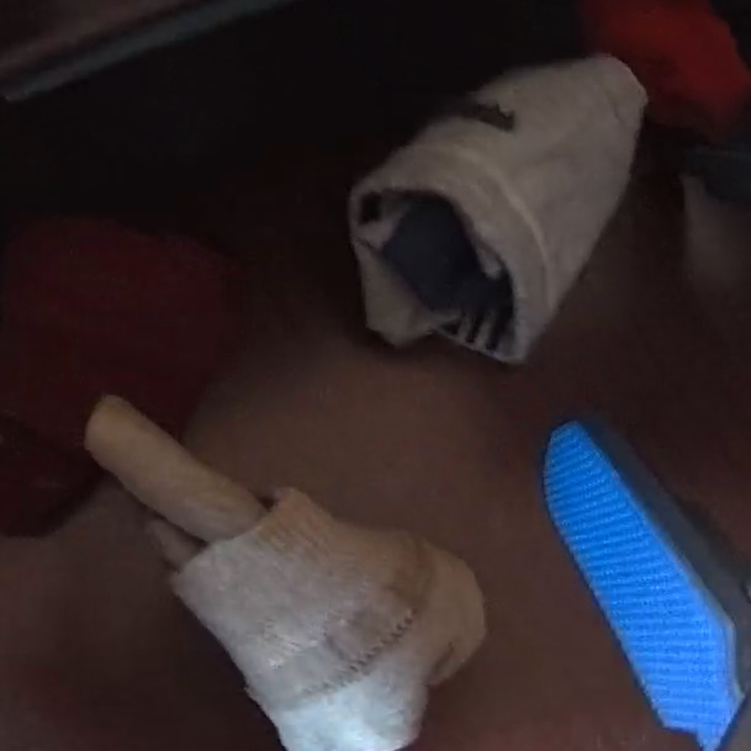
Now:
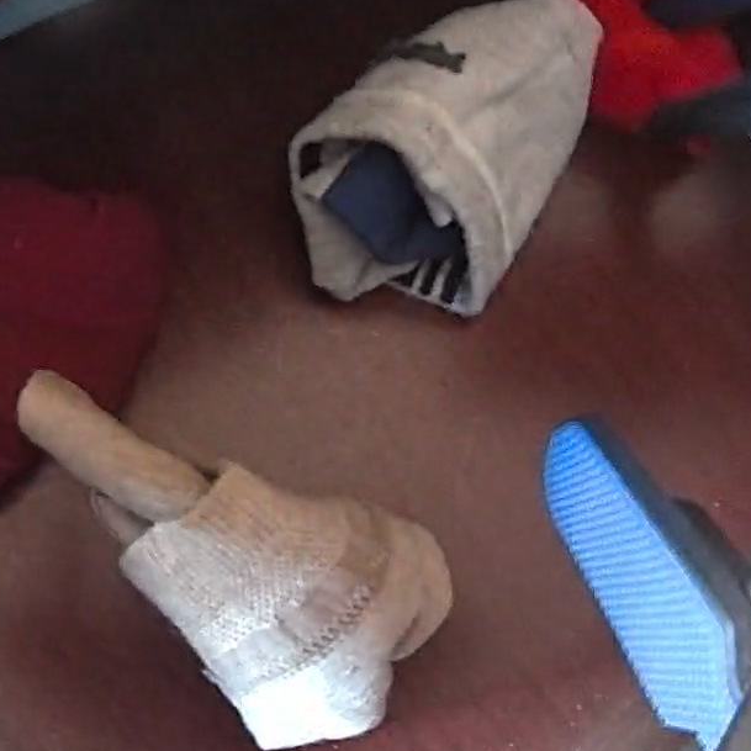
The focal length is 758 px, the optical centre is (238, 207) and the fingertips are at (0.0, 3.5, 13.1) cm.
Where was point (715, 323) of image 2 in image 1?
[744, 379]
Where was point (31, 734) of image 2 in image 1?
[69, 743]
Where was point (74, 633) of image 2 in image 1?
[121, 647]
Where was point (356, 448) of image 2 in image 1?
[401, 485]
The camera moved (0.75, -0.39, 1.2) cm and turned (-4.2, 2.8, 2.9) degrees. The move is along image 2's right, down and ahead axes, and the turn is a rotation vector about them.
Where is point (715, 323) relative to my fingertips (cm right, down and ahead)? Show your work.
Same point in image 1: (744, 379)
Lens distortion: too large to triangulate
Depth ≈ 21.4 cm
Right of the camera ≈ 15.9 cm
Down from the camera ≈ 3.9 cm
From the fingertips = (right, down, depth) − fingertips = (15.9, 3.9, 21.4) − (0.0, 3.5, 13.1) = (15.9, 0.4, 8.3) cm
Between the fingers? no
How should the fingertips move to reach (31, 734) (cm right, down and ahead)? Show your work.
Same point in image 1: (69, 743)
Lens distortion: large, but it has little effect on this depth
Without the rotation = (69, 743) rotated by (4.2, -2.8, -2.9) degrees = (64, 677)
Shift in y = 677 − 734 = -57 px
Pixels from centre = 677 − 207 = 470 px
Depth = (focal length × move down − pixels from centre × move ahead) / shift = (758 × (-0.39) − 470 × 1.2) / (-57) = (-295.62 − 564) / (-57) = -859.62 / (-57) = 15.1 cm
Right of the camera ≈ -5.2 cm
Down from the camera ≈ 13.2 cm
From the fingertips = (right, down, depth) − fingertips = (-5.2, 13.2, 15.1) − (0.0, 3.5, 13.1) = (-5.2, 9.7, 2.0) cm
Between the fingers? no
